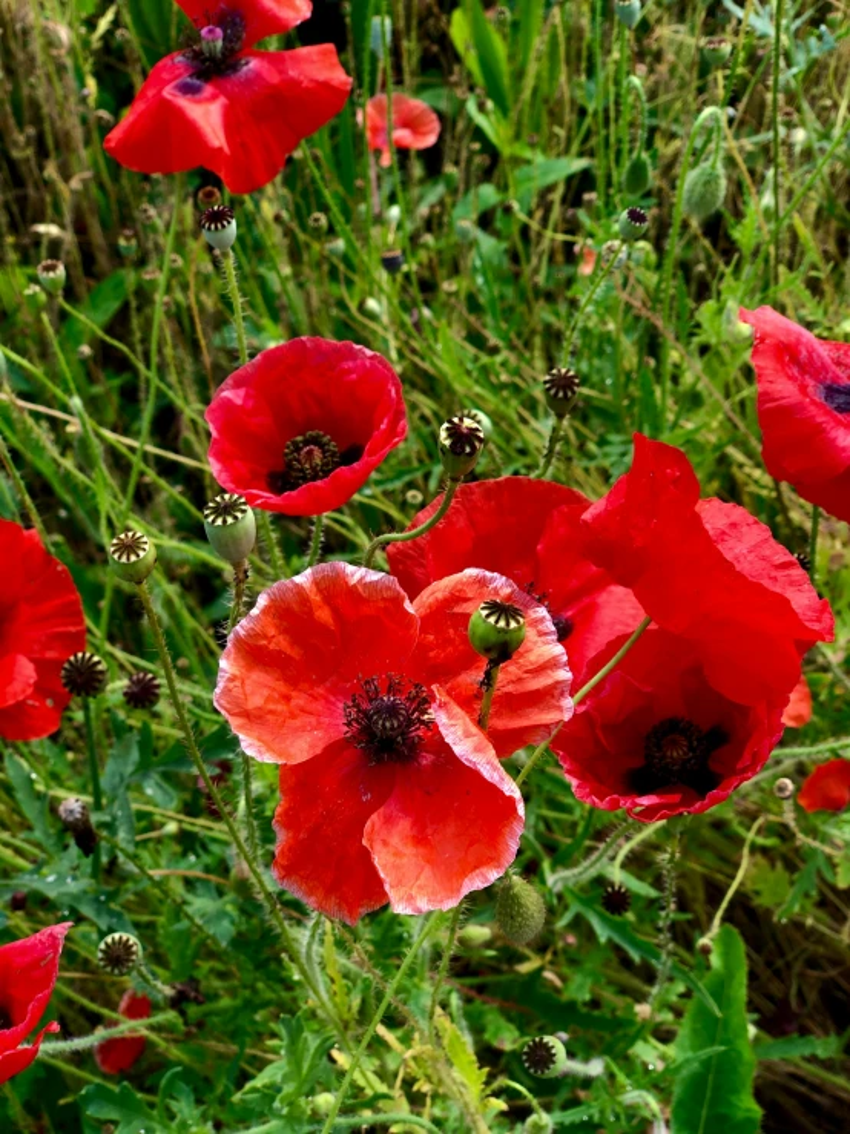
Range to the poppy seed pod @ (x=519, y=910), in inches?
15.4 inches
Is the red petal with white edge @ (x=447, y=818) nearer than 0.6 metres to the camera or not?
yes
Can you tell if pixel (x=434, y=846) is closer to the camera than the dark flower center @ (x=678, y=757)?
yes
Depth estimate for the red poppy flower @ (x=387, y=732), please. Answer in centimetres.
37.6 centimetres
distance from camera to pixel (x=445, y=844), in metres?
0.355 metres
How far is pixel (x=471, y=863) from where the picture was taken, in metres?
0.349 metres
